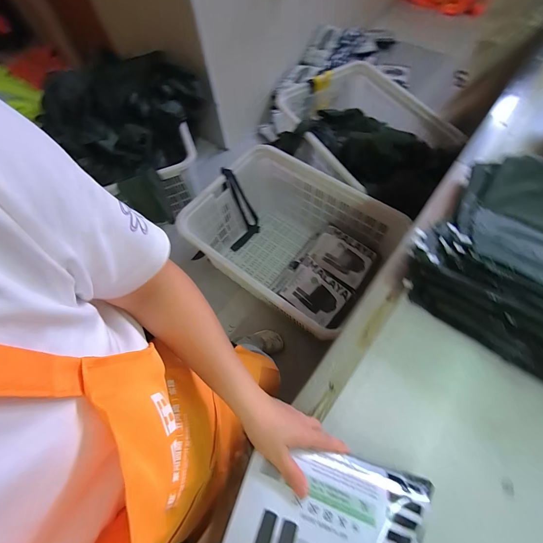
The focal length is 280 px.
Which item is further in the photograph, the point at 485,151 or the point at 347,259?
the point at 347,259

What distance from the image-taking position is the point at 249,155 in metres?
1.31

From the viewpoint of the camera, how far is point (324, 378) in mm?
449

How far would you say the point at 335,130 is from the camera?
151.5 cm

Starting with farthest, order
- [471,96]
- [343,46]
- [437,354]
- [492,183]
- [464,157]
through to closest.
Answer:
[343,46] > [471,96] > [464,157] > [492,183] > [437,354]

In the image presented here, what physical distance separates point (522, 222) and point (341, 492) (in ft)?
1.82

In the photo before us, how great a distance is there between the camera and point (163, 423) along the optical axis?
236 mm

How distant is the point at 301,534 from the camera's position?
299 mm

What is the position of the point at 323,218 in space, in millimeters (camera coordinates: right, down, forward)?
(251, -260, 1351)

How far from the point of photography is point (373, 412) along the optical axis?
432 millimetres

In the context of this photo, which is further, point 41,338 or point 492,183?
point 492,183

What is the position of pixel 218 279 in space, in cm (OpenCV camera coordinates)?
(-26.2, 3.8, 137.1)

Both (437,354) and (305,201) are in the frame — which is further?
(305,201)

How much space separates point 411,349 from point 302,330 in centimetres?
78.5

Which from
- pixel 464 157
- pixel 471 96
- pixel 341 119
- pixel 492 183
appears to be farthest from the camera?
pixel 341 119

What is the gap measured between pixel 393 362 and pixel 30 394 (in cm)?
47.1

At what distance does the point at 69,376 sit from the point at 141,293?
0.16m

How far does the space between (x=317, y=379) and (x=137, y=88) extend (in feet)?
5.03

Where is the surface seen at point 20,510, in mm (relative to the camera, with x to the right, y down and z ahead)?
(-131, 124, 144)

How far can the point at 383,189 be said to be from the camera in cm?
114.4

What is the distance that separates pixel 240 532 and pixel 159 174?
1.31 metres

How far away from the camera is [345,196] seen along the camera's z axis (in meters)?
1.17

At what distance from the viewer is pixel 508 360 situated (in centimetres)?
44.5
